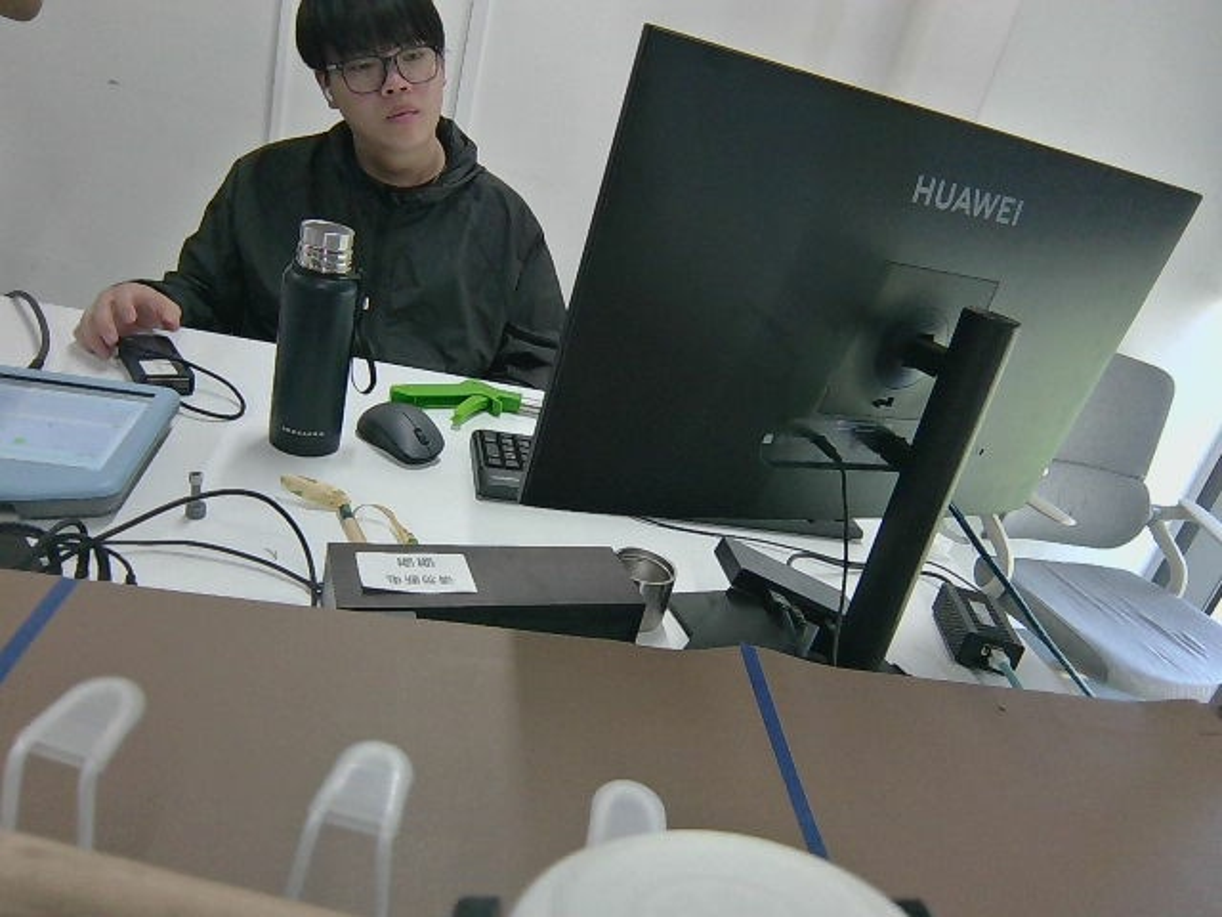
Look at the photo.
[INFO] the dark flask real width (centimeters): 7.0
